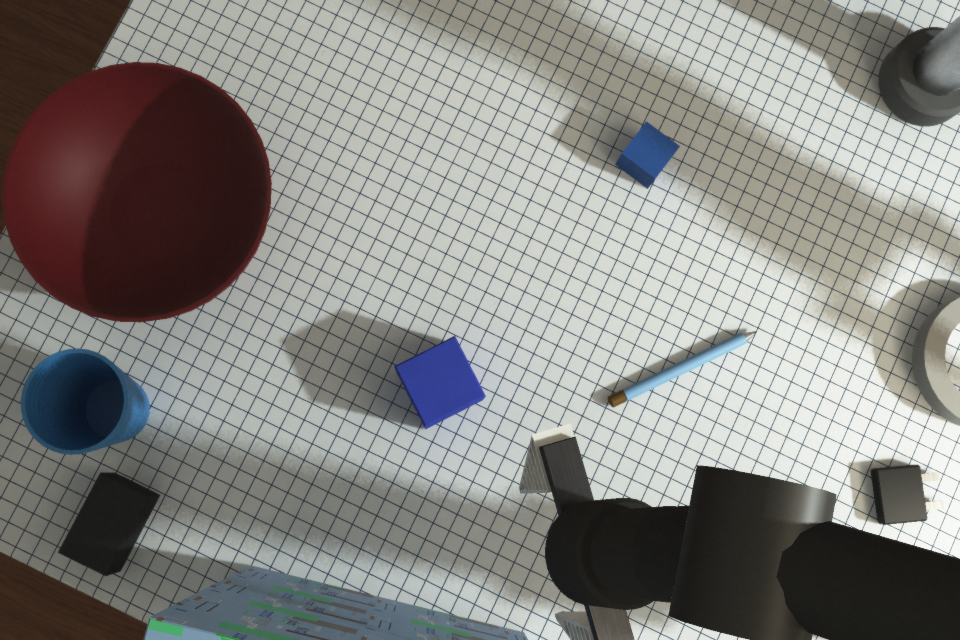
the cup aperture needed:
7.7 centimeters
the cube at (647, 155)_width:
3.3 centimeters
